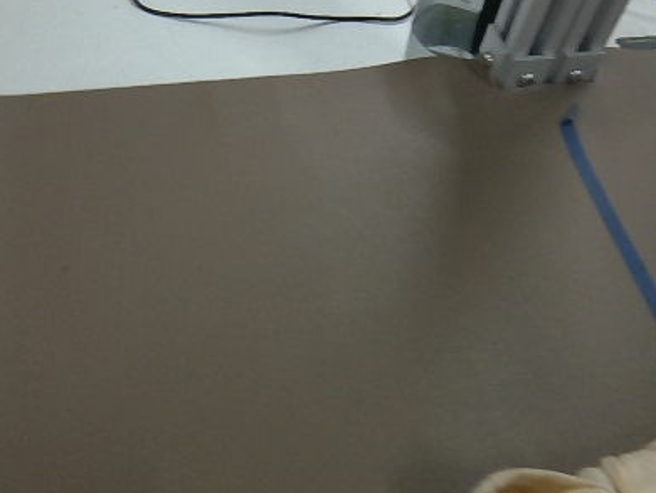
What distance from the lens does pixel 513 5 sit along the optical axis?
42.9 centimetres

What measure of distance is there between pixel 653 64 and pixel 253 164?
0.274 metres

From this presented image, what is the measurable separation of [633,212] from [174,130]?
250mm

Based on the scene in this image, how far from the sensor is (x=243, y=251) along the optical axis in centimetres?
37.5

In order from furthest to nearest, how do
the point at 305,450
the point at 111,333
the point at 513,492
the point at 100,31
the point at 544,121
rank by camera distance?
the point at 100,31
the point at 544,121
the point at 111,333
the point at 305,450
the point at 513,492

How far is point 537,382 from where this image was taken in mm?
353

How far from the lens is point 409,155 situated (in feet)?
1.396

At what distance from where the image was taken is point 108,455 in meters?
0.308

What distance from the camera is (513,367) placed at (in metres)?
0.356

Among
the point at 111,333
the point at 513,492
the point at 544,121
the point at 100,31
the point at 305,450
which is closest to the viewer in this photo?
the point at 513,492

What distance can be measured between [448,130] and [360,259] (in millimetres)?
107

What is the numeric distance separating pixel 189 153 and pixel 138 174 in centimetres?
2.8

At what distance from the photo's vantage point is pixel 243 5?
2.139ft

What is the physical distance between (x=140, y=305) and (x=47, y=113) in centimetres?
12.7

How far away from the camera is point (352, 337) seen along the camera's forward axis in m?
0.354

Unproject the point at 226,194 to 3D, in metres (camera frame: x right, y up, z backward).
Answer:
(-0.051, 0.026, -0.394)

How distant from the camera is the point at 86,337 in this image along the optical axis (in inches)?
13.30

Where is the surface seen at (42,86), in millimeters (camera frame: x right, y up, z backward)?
(-202, 113, -568)

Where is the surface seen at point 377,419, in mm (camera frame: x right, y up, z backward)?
(21, -74, -332)

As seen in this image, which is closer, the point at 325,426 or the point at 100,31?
the point at 325,426

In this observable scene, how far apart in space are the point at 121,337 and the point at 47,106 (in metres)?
0.145

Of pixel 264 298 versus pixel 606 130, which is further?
pixel 606 130
